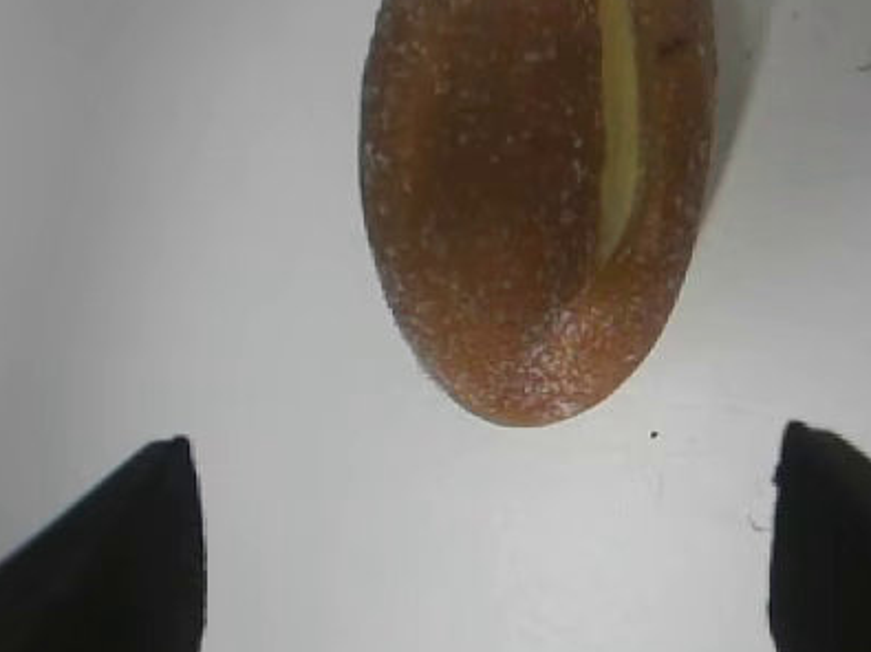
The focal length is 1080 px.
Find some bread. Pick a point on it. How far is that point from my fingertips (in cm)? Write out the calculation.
Where the fingertips would meet: at (484, 510), depth ≈ 12.1 cm
Bread: at (539, 104), depth ≈ 17.2 cm
Forward = object depth − fingertip depth = 17.2 − 12.1 = 5.1 cm
Right of the fingertips ≈ 0.8 cm
Down from the fingertips ≈ -5.4 cm
Distance = √(forward² + right² + down²) = √(5.1² + 0.8² + (-5.4)²) = 7.5 cm
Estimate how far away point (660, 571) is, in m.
0.24
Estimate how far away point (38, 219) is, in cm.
26.8
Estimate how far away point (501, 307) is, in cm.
18.2
